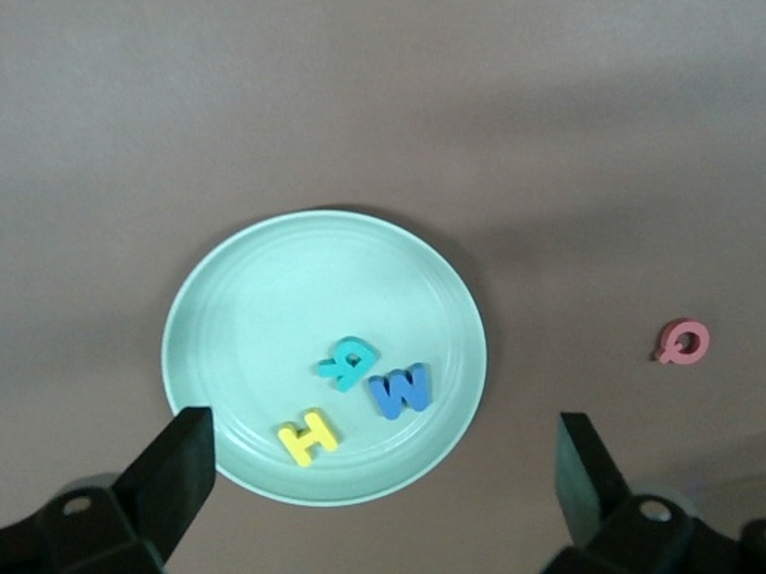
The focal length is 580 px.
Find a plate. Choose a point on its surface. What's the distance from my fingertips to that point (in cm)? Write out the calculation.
Where the fingertips would meet: at (386, 440), depth: about 16.4 cm
Plate: at (300, 282), depth: about 37.0 cm
Ahead = object depth - fingertip depth = 37.0 - 16.4 = 20.6 cm
Right of the fingertips: about -6.8 cm
Down from the fingertips: about -2.3 cm
Straight-line distance = sqrt(ahead^2 + right^2 + down^2) = sqrt(20.6^2 + (-6.8)^2 + (-2.3)^2) = 21.8 cm
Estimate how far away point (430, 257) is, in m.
0.353
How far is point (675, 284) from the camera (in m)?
0.402
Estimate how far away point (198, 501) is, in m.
0.142
